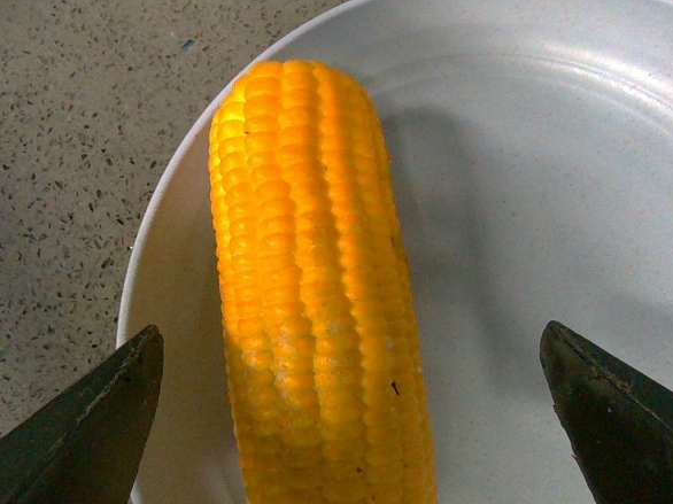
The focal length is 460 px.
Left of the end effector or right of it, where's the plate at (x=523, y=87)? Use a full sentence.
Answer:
To line up with the plate at (x=523, y=87), the gripper must shift right.
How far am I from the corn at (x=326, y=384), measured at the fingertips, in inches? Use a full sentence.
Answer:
The gap between the jaw tips and the corn at (x=326, y=384) is about 0.5 in.
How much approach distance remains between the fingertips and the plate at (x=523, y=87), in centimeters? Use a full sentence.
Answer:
Ignoring sideways offset, the plate at (x=523, y=87) is ahead of the fingertips along the approach axis by 8.4 cm.
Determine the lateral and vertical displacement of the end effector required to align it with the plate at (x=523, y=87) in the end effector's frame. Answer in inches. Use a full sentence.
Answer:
To line the gripper up with the plate at (x=523, y=87) in its own frame, it should move 2.5 in to the right and 1.4 in up.
